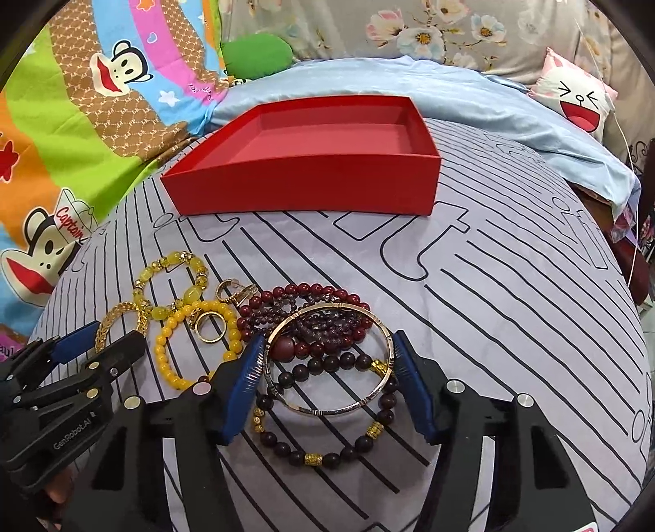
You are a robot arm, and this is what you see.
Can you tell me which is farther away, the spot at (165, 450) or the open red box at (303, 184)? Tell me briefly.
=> Farther: the open red box at (303, 184)
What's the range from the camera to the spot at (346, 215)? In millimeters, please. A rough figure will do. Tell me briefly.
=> About 193 millimeters from the camera.
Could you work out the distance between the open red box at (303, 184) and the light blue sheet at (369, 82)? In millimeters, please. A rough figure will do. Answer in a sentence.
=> The distance is about 490 millimeters.
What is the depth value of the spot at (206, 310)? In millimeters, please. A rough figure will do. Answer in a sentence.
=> It's roughly 149 millimeters from the lens.
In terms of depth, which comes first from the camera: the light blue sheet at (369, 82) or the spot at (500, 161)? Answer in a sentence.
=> The spot at (500, 161) is nearer.
